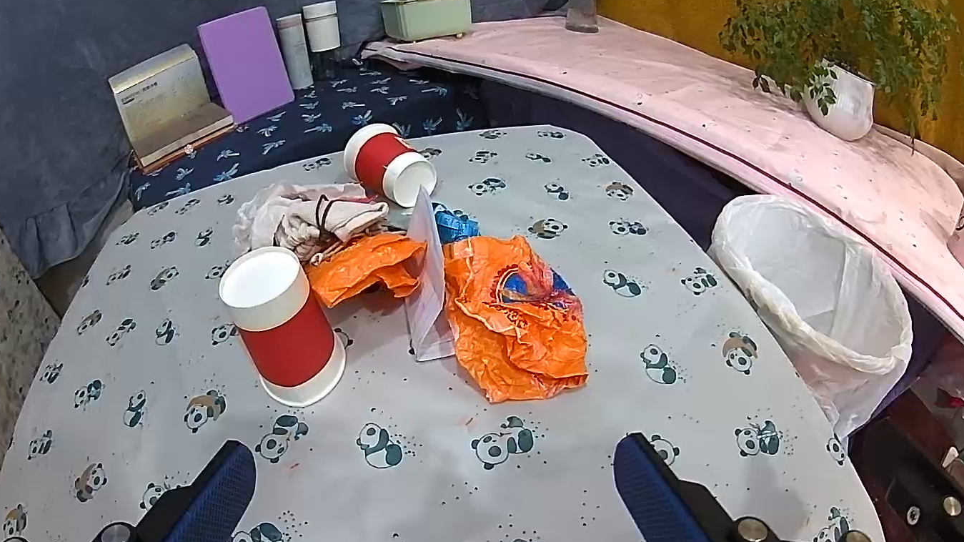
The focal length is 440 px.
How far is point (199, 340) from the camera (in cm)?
32.5
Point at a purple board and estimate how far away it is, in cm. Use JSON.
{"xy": [241, 44], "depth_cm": 73.0}
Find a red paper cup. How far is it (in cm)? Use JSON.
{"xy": [292, 345], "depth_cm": 24.8}
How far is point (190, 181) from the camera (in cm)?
62.5
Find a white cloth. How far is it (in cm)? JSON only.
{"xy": [395, 490], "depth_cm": 23.0}
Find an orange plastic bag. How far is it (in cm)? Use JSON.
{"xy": [514, 315], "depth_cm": 26.0}
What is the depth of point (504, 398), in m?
0.263
